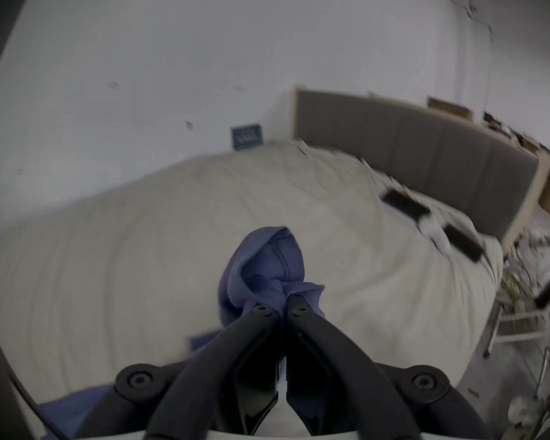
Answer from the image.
> Range to the surface at [265, 99]? In m, please. Answer in a sentence.
It's 1.003 m away.
> Range to the surface at [311, 154]? In m, please. Answer in a sentence.
It's 0.842 m away.
> Range to the surface at [454, 169]? In m, please. Answer in a sentence.
It's 0.438 m away.
> Range to the surface at [128, 209]? In m, please. Answer in a sentence.
It's 0.575 m away.
